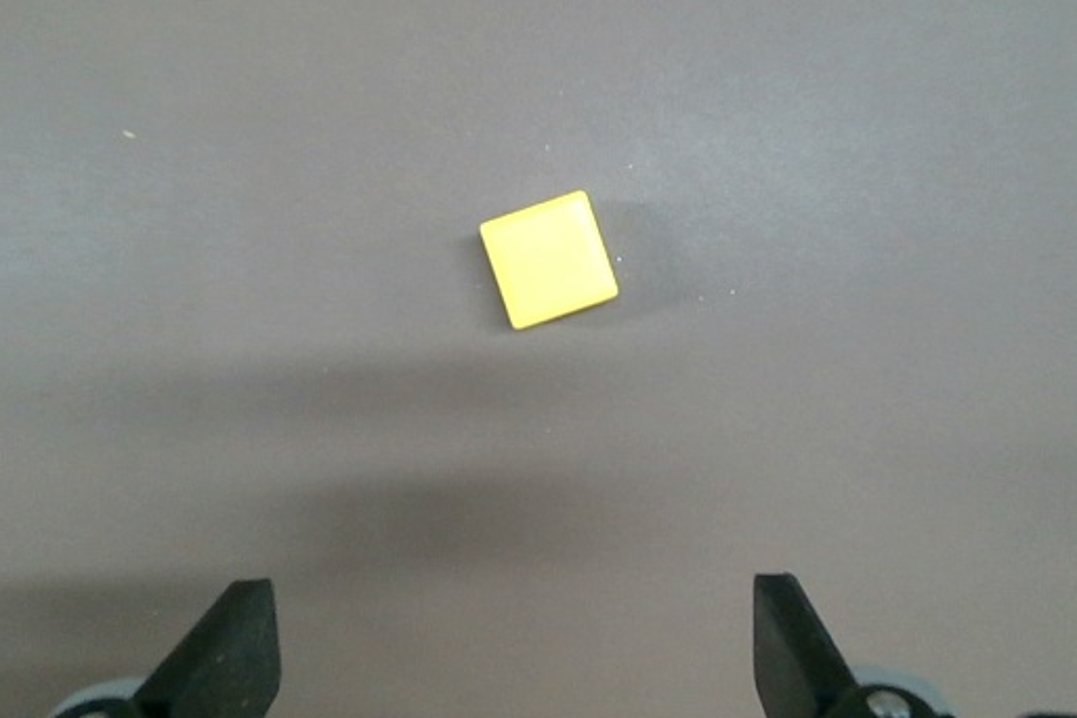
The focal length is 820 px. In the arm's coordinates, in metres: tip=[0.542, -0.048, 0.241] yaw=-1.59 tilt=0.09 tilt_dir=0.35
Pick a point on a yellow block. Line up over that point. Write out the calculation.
Yellow block: pixel (548, 255)
Going straight down, the gripper lands at: (560, 404)
Error right in the image ≈ -0.002 m
Error up in the image ≈ 0.074 m
Image right, in the arm's axes = (cos(yaw), sin(yaw)) = (cos(-1.59), sin(-1.59)) = (-0.019, -1.000)
Image up, in the arm's axes = (-sin(yaw), cos(yaw)) = (1.000, -0.019)
Move = error right · image right + error up · image up = -0.002 · (-0.019, -1.000) + 0.074 · (1.000, -0.019) = (0.074, 0.001) m
Goal = tip + move = (0.542, -0.048) + (0.074, 0.001) = (0.616, -0.047) m
Distance to move = √(0.074² + 0.001²) = 0.074 m
Lined up before moving (within 0.02 m)? 0.074 ≥ 0.02, so no
